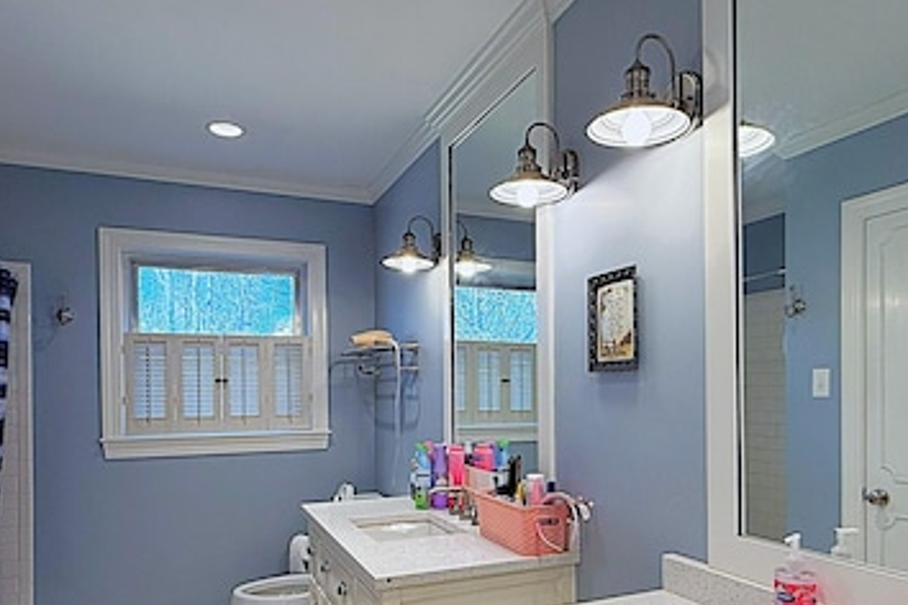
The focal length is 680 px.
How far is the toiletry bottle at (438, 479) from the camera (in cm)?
271.3
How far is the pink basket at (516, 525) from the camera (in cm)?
187.8
